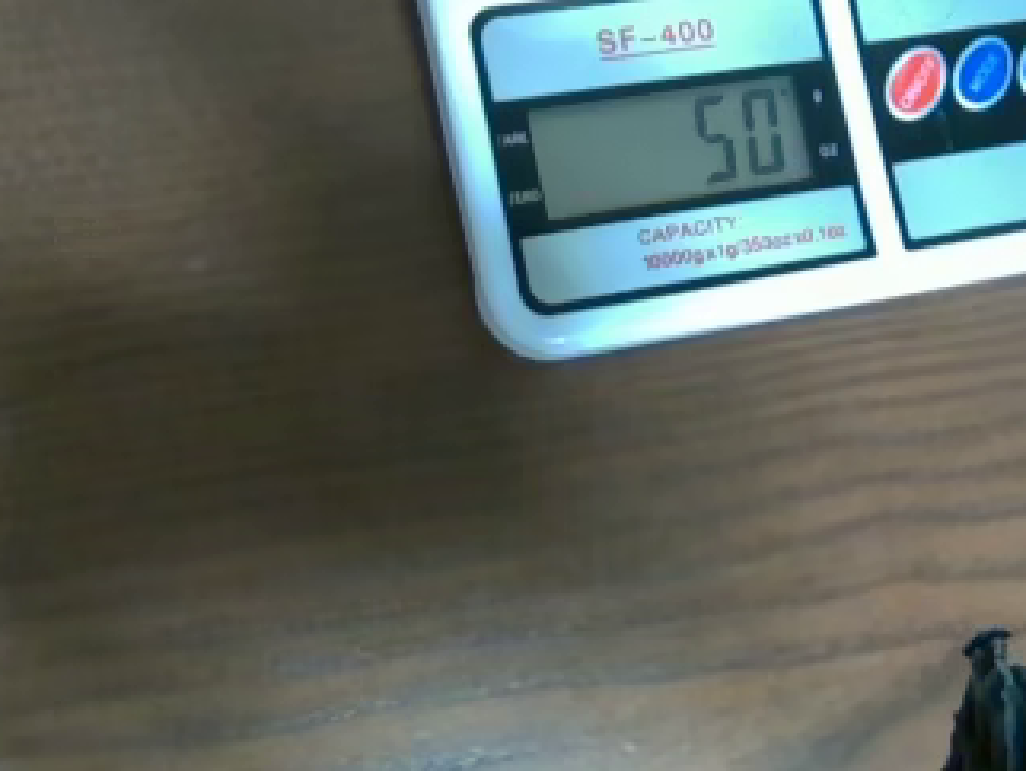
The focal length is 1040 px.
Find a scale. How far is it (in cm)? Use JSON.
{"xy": [804, 7], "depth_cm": 19.4}
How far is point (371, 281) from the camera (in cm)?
19.2
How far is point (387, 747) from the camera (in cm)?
17.5
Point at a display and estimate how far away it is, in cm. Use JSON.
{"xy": [693, 144], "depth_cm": 18.8}
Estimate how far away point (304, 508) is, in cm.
18.2
